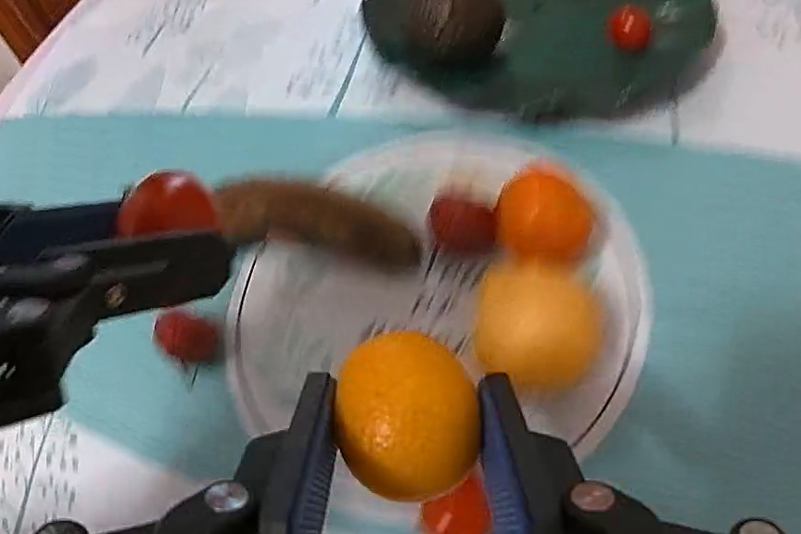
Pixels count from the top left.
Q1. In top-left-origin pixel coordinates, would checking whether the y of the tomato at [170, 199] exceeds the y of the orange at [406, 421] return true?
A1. no

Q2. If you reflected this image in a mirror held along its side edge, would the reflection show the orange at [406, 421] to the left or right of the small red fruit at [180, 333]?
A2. left

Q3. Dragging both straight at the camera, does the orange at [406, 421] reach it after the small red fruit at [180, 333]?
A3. no

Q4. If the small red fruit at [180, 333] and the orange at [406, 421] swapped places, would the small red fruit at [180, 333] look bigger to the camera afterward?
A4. yes

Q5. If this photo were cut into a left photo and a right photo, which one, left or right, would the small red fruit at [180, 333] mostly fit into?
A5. left

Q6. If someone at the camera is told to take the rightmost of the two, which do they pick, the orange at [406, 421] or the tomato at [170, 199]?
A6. the orange

